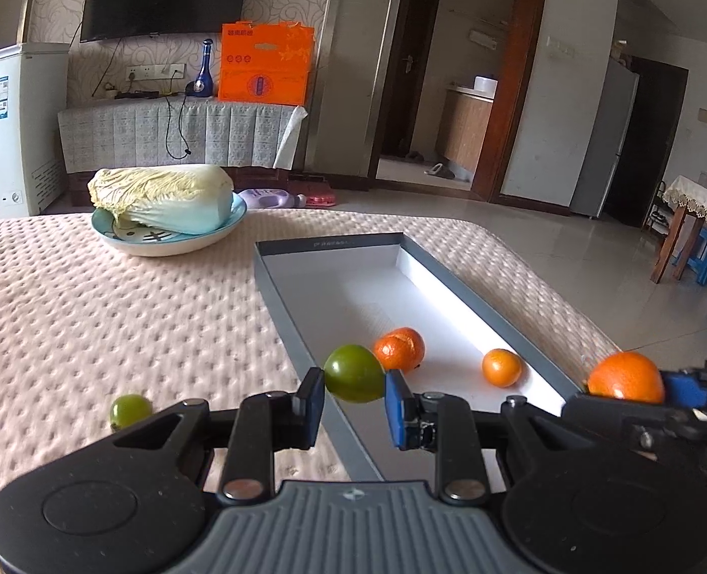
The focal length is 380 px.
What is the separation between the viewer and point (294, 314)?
331 mm

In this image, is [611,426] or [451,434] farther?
[611,426]

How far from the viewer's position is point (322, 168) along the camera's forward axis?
7.057 feet

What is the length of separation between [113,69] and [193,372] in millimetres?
2149

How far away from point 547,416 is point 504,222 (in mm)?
2476

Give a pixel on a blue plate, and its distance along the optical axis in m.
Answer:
(169,243), 0.355 m

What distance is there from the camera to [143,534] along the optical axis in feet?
0.142

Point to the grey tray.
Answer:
[276,285]

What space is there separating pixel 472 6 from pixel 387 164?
1901mm

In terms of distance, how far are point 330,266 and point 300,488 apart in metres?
0.348

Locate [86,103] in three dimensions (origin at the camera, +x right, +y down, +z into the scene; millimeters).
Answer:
(-1464, -1011, 1490)

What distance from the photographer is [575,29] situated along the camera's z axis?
1899 millimetres

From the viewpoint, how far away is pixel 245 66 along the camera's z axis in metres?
1.402

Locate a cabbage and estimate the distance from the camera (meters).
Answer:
(160, 195), 0.383 meters

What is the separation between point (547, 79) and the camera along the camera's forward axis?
2.117 meters

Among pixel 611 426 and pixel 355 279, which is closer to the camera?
pixel 611 426

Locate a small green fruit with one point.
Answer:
[354, 389]

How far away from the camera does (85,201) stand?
1.504m

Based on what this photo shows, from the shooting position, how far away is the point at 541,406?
268 mm

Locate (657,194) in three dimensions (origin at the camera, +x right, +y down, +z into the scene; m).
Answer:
(3.284, -1.005, 2.986)

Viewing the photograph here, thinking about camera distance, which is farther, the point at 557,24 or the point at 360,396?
the point at 557,24
